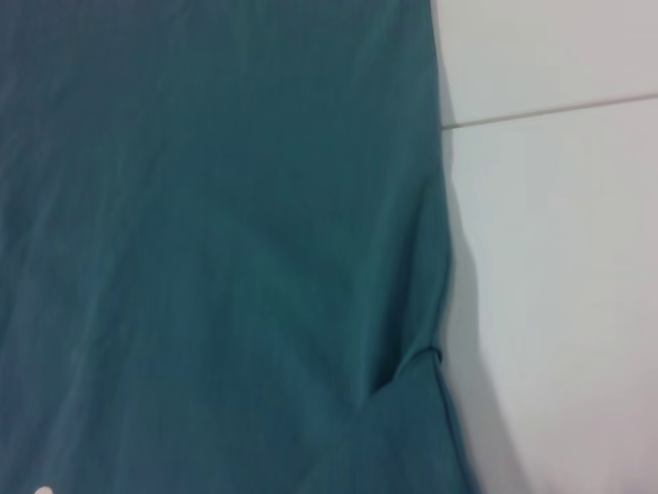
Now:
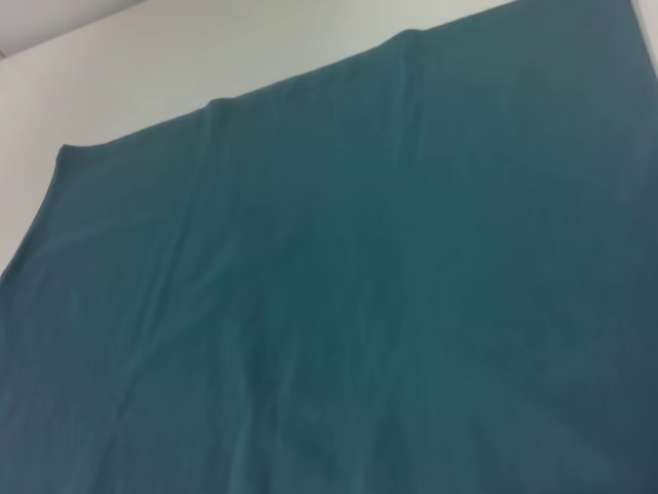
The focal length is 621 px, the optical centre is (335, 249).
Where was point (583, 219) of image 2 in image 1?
[328, 71]
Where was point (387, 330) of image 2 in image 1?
[140, 173]
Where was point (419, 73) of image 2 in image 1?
out of view
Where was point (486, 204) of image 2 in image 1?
[251, 55]
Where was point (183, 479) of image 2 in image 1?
out of view
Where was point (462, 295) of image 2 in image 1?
[212, 141]
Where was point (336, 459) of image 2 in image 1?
[73, 288]
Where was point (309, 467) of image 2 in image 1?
[48, 297]
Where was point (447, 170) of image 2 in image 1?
[223, 21]
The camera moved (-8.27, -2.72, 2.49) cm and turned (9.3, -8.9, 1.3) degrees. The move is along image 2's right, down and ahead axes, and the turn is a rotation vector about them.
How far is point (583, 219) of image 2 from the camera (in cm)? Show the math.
In image 1: (328, 71)
Lens distortion: small
With the camera's turn undone = (328, 71) rotated by (-9.3, 8.9, -1.3) degrees = (421, 174)
Parallax in x = 421 - 583 = -162 px
Pixels from centre = 421 - 335 = 86 px
Depth = (focal length * move right - pixels from centre * move ahead) / parallax = (621 * (-8.27) - 86 * 2.49) / (-162) = (-5135.67 - 214.14) / (-162) = -5349.81 / (-162) = 33.0 cm
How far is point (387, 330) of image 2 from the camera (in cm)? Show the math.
In image 1: (140, 173)
Lens distortion: small
With the camera's turn undone = (140, 173) rotated by (-9.3, 8.9, -1.3) degrees = (242, 278)
Parallax in x = 242 - 387 = -145 px
Pixels from centre = 242 - 335 = -93 px
Depth = (focal length * move right - pixels from centre * move ahead) / parallax = (621 * (-8.27) - (-93) * 2.49) / (-145) = (-5135.67 - (-231.57)) / (-145) = -4904.1 / (-145) = 33.8 cm
